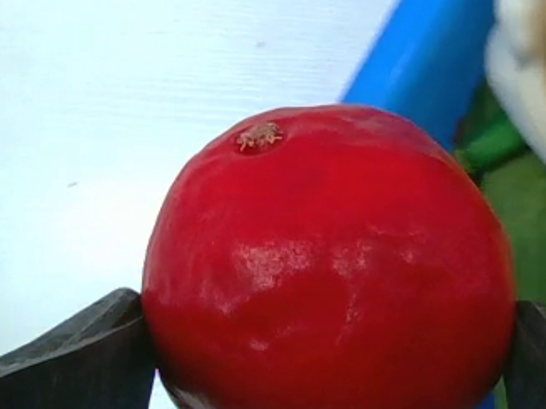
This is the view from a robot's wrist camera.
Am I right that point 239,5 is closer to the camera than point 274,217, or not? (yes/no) No.
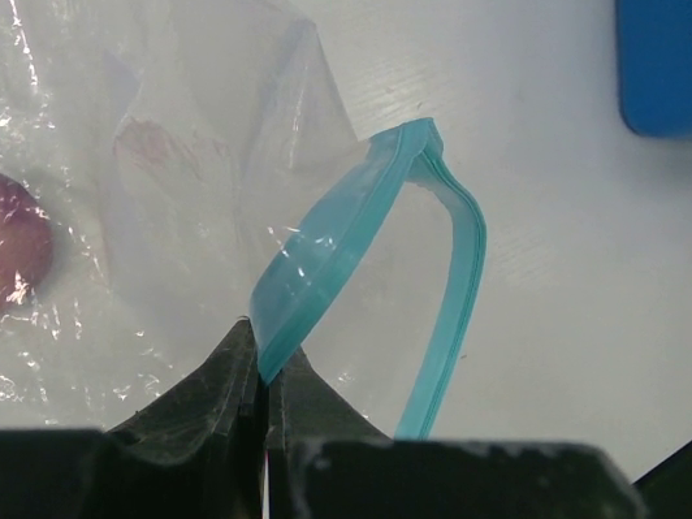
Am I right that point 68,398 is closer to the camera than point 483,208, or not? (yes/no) Yes.
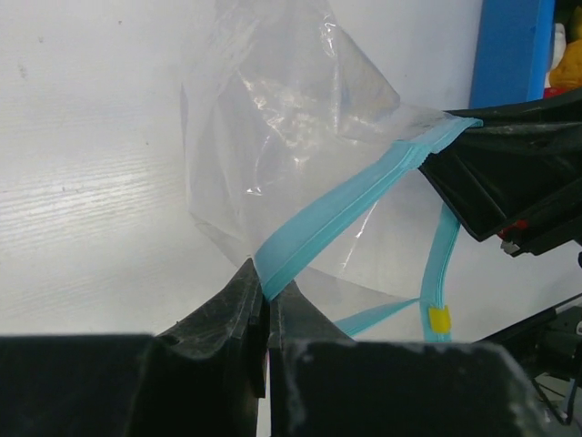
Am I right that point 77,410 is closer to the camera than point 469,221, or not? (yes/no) Yes.
